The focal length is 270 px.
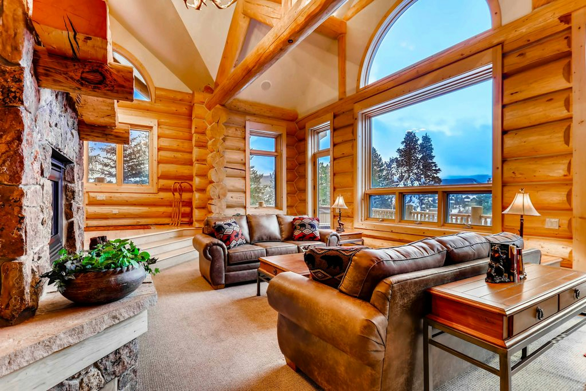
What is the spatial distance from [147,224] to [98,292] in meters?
4.91

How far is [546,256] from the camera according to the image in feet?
9.06

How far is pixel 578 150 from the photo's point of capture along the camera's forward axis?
2.61 m

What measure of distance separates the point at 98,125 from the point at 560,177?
15.8 ft

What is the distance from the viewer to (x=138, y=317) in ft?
5.15

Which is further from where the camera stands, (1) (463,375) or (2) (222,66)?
(2) (222,66)

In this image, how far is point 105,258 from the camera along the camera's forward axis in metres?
1.46

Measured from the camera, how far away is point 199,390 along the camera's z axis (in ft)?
5.42

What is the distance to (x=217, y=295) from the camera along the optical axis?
325cm

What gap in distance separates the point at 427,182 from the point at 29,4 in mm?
4329

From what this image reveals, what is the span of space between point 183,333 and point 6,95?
2035 millimetres

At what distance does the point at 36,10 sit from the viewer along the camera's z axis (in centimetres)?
119

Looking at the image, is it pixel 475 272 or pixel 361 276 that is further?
pixel 475 272

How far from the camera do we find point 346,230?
516cm

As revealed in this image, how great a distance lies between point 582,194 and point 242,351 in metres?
3.43

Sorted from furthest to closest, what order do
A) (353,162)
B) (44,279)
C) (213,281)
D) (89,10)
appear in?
(353,162) > (213,281) > (44,279) > (89,10)

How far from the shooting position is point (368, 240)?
4.86 metres

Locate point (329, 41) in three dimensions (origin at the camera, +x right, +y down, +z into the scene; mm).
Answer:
(726, -3104, 5406)

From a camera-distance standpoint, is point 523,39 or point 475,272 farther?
point 523,39

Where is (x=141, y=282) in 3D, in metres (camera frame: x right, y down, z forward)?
(-0.88, 0.50, 1.56)

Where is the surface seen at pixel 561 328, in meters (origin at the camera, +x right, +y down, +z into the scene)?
(2.41, 1.19, 2.42)

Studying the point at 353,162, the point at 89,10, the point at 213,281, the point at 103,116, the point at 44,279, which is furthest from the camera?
the point at 353,162

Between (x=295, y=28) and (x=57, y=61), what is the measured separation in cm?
236
